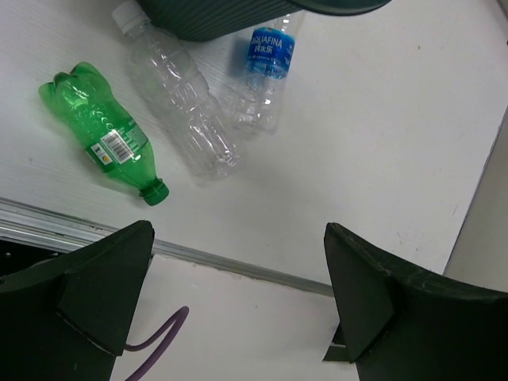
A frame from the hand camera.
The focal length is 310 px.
In this photo, is the gripper on the left or the right side of the green bottle?
Answer:
Right.
what move in the camera's directions, left/right, up/down and forward/back, gets the white cap located at (129,15) to where the green bottle located at (78,97) is? I need it in centimeters.
Answer:
4.0 cm to the left, 9.0 cm down, 2.2 cm back.
